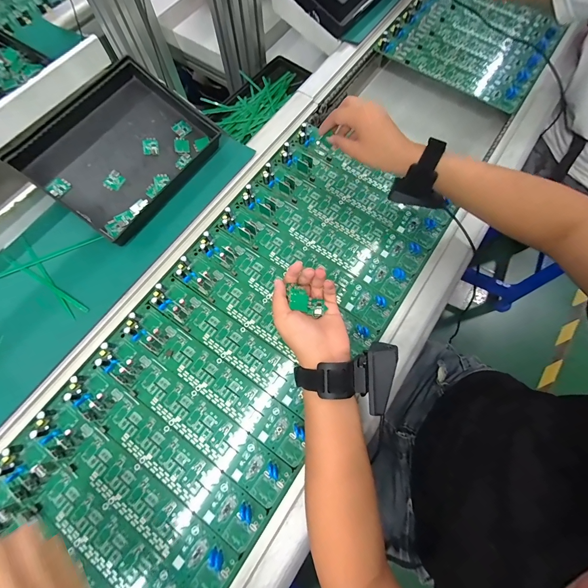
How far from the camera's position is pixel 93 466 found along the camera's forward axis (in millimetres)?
339

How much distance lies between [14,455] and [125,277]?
0.233 metres

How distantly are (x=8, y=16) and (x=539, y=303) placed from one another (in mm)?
1585

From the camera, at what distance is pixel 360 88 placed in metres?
0.704

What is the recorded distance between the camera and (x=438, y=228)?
42.7 centimetres

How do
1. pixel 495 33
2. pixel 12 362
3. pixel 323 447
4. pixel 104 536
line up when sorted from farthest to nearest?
pixel 495 33 → pixel 12 362 → pixel 104 536 → pixel 323 447

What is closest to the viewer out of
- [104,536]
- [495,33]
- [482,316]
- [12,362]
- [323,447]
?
[323,447]

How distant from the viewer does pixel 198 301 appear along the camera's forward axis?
397mm

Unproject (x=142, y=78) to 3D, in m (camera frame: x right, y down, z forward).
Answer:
(-0.232, -0.330, 0.441)

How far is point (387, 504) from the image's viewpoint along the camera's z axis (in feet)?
1.400

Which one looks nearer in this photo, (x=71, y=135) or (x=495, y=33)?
(x=71, y=135)

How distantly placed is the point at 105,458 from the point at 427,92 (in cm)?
87.4

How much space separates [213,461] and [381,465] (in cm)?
25.9

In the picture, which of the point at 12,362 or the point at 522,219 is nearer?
the point at 522,219

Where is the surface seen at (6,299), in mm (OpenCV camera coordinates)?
(-382, 7, 390)

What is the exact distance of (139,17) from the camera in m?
0.402

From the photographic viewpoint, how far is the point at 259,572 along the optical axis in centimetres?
30.0

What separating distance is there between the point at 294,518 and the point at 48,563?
0.701 feet

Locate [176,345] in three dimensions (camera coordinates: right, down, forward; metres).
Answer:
(-0.153, 0.066, 0.380)

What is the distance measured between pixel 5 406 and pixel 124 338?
148 mm

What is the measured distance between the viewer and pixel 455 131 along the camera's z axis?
63.6cm

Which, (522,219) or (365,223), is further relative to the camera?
(365,223)

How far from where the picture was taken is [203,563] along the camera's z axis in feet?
1.027
